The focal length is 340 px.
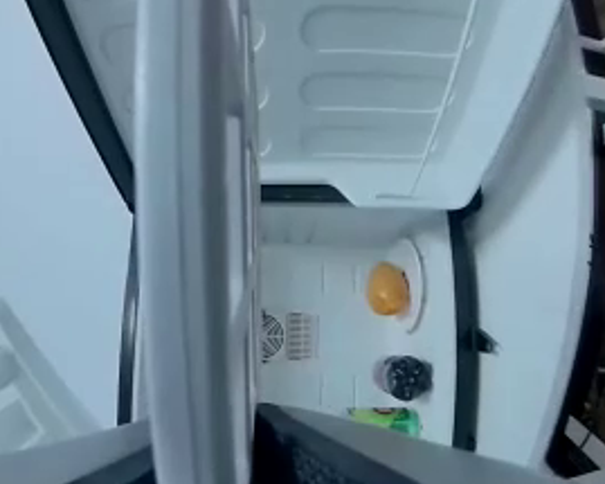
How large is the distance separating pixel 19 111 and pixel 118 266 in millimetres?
601

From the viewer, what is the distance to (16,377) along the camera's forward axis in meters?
0.860

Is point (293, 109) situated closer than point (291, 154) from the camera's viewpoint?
Yes

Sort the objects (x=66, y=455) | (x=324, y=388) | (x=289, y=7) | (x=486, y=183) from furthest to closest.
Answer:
(x=324, y=388) → (x=486, y=183) → (x=289, y=7) → (x=66, y=455)

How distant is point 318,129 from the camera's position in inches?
13.14

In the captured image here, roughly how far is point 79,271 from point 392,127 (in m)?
0.899

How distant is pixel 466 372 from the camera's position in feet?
1.330

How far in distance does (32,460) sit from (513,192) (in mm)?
445

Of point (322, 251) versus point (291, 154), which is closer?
point (291, 154)

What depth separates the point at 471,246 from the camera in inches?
17.84

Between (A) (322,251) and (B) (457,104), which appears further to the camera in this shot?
(A) (322,251)

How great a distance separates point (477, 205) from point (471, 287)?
0.107 meters

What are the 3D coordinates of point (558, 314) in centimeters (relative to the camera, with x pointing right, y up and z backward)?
(24.2, -6.6, -28.6)

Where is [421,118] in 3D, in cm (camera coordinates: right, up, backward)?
(11.9, 12.0, -32.0)

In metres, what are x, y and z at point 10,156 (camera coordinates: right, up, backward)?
(-0.890, 0.269, -0.796)

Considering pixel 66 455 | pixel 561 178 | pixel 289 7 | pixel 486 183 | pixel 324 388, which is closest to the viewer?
pixel 66 455

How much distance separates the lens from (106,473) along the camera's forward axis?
2.24 inches

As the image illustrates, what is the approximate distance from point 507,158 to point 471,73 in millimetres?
141

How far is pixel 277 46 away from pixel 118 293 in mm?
821

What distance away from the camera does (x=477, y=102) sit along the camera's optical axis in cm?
29.6

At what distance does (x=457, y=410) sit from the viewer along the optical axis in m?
0.392

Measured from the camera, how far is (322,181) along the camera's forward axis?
370 millimetres

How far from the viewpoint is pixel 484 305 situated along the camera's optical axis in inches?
16.46
